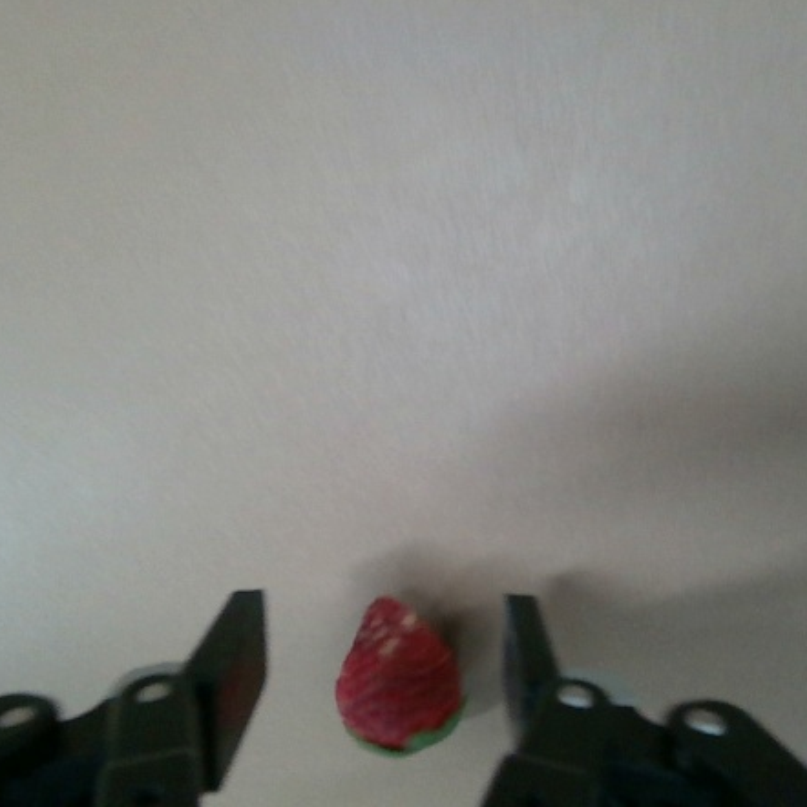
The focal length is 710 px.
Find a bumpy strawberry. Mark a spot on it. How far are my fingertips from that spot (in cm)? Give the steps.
Where the fingertips would meet: pixel (387, 628), depth ≈ 16.4 cm
Bumpy strawberry: pixel (398, 687), depth ≈ 17.3 cm
Ahead = object depth − fingertip depth = 17.3 − 16.4 = 0.9 cm
Right of the fingertips ≈ 0.2 cm
Down from the fingertips ≈ 1.8 cm
Total distance = √(ahead² + right² + down²) = √(0.9² + 0.2² + 1.8²) = 2.0 cm
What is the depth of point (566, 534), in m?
0.178
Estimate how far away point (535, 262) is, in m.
0.175
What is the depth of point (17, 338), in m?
0.235
